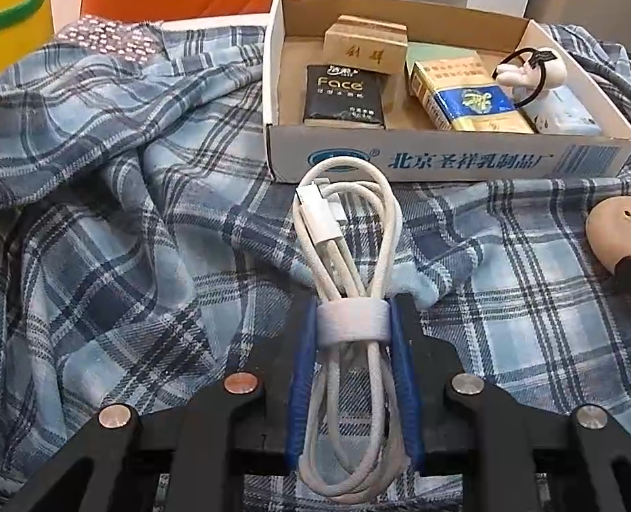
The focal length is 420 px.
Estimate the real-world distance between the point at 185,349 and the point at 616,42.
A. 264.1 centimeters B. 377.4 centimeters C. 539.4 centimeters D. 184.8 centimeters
D

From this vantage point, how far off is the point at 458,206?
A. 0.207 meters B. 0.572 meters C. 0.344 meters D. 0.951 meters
A

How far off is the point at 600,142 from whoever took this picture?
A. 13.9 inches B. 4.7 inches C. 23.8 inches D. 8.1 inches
D

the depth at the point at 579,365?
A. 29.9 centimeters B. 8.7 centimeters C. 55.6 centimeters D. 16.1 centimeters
D

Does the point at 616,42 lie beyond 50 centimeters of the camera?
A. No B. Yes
B

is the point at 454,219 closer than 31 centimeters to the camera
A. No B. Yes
B

